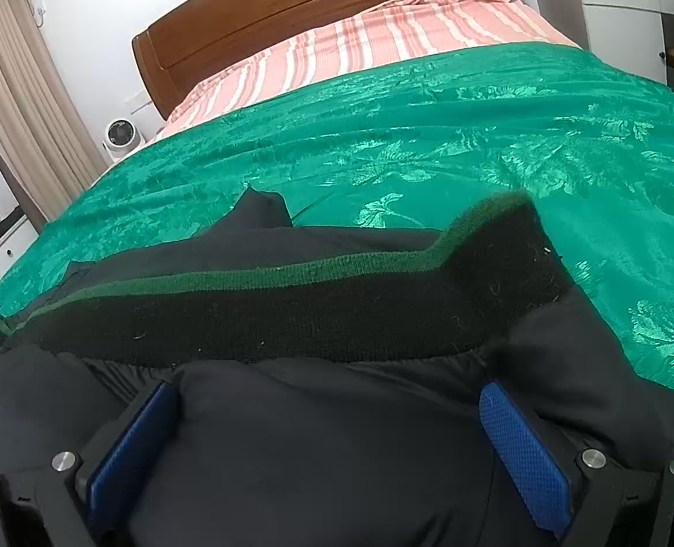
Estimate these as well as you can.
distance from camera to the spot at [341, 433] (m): 0.098
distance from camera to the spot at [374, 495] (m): 0.080
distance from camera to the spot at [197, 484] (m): 0.079
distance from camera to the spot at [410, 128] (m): 0.304
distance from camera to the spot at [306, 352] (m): 0.119
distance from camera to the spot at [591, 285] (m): 0.125
